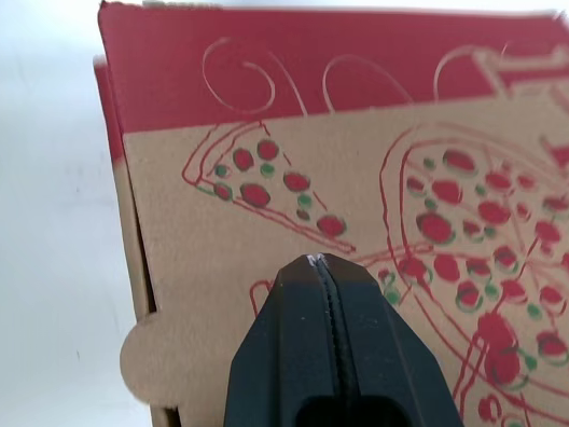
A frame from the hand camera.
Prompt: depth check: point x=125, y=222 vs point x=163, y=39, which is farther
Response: Point x=163, y=39 is more distant.

